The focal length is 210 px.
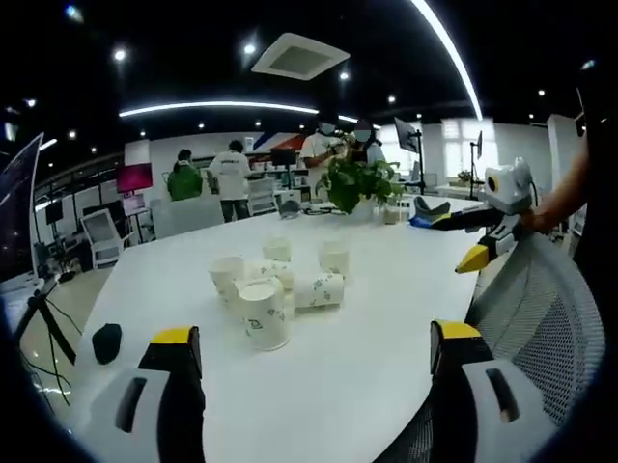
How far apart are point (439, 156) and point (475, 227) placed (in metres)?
5.894

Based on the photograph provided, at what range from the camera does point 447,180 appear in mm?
4625

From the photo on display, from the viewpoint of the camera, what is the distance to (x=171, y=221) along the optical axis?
0.963 meters

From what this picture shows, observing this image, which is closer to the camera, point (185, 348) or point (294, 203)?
point (185, 348)

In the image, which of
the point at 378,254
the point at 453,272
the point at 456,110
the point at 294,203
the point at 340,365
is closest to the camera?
the point at 340,365

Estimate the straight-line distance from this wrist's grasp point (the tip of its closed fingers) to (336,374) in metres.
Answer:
0.155

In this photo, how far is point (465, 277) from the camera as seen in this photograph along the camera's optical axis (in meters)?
0.368

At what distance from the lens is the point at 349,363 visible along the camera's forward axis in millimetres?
222

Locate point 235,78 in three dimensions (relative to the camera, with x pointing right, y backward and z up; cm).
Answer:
(-134.1, -258.0, 260.0)

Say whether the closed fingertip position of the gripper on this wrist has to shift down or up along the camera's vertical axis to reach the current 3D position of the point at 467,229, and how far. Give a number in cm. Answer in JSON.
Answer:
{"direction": "up", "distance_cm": 5.3}

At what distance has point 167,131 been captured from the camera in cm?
374.4

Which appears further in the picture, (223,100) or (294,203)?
(223,100)

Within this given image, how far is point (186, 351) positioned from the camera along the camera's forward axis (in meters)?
0.061

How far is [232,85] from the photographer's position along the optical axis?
2.773 metres

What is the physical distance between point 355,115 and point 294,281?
5.932 meters

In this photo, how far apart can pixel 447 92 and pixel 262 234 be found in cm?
496.1

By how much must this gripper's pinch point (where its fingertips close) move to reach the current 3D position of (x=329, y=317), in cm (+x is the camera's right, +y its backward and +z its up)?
(3.0, -19.7, -9.6)

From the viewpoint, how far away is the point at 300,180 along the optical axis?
225.25 inches

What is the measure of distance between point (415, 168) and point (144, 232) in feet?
17.351

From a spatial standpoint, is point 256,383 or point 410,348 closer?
point 256,383

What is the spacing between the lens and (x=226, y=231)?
3.226ft

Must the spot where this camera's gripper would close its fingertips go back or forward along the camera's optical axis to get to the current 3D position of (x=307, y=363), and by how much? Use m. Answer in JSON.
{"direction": "forward", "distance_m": 0.104}

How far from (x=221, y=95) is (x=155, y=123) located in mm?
1966

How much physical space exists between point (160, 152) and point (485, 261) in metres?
5.763

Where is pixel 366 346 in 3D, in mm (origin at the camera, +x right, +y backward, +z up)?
(74, -247, -164)

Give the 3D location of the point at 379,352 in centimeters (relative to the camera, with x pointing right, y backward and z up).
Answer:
(9.1, -23.2, -16.7)

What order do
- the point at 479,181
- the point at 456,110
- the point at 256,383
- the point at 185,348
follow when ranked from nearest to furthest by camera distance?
the point at 185,348
the point at 256,383
the point at 479,181
the point at 456,110
